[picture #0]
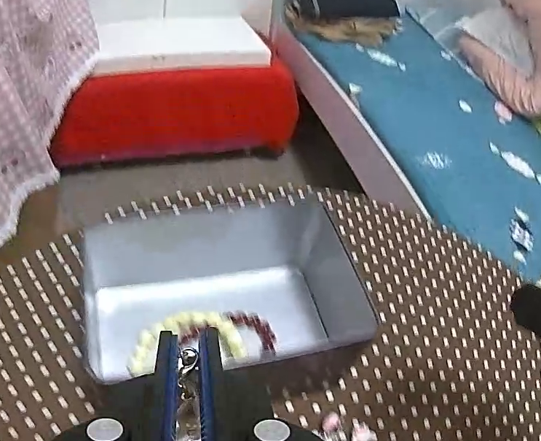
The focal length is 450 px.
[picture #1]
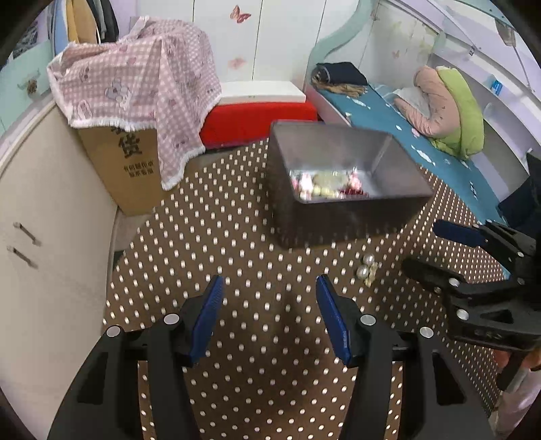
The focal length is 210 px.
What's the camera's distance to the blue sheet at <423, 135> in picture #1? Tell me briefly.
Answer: Close to 1027 mm.
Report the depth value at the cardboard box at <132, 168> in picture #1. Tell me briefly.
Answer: Approximately 747 mm.
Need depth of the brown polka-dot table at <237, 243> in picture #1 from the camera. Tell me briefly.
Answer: Roughly 184 mm from the viewpoint.
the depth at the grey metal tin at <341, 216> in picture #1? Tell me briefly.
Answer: Around 151 mm.
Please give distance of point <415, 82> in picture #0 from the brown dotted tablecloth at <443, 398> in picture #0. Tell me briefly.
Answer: Best guess: 1139 mm.
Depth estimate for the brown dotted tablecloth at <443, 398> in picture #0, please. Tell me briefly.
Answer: It's 275 mm away.
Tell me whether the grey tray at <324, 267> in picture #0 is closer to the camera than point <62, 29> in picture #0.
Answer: yes
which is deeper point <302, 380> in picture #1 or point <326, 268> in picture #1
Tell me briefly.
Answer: Point <326, 268> in picture #1 is farther.
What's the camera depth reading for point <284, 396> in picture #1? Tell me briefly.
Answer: Depth: 119 mm.
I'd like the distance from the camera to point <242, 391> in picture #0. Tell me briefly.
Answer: Looks like 92 mm.
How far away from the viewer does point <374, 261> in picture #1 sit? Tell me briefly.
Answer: 186 mm, roughly.
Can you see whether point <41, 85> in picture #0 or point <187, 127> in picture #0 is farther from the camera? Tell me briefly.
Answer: Point <187, 127> in picture #0, by depth.
